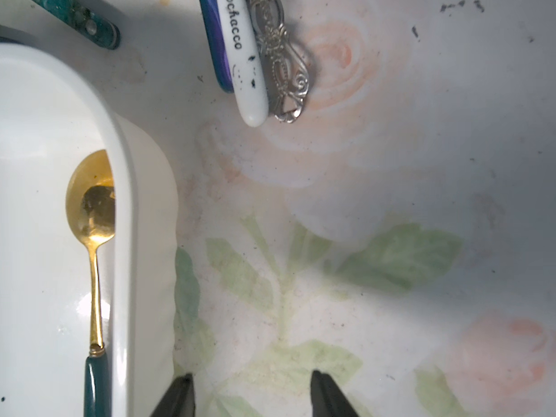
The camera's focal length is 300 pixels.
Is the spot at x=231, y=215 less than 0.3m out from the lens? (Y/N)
Y

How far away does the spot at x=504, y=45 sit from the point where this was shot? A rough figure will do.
roughly 0.14m

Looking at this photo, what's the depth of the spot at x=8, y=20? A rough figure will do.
roughly 0.16m

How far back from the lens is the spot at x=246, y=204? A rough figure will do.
roughly 0.15m

